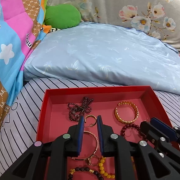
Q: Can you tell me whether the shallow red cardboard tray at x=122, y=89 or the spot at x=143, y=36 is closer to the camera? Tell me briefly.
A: The shallow red cardboard tray at x=122, y=89.
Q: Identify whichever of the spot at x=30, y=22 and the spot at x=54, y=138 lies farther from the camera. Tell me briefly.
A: The spot at x=30, y=22, I'd say.
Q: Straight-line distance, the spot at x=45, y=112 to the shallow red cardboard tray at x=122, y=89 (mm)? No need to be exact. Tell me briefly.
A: roughly 163 millimetres
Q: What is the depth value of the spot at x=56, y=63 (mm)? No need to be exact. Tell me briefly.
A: The camera is 262 millimetres from the spot at x=56, y=63.
